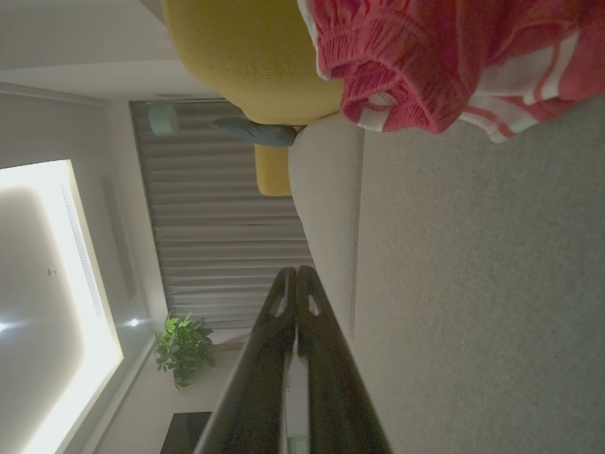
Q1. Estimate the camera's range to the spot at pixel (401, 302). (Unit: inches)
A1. I'd say 10.6 in.

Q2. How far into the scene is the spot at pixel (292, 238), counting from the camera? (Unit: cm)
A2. I'd estimate 408.4 cm.

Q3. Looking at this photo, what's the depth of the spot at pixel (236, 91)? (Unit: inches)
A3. Looks like 22.9 in.

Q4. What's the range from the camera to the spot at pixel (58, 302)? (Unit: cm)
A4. Roughly 263.0 cm.

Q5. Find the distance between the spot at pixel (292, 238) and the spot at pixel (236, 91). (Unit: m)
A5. Close to 3.526 m.

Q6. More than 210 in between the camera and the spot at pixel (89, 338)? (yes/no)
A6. No

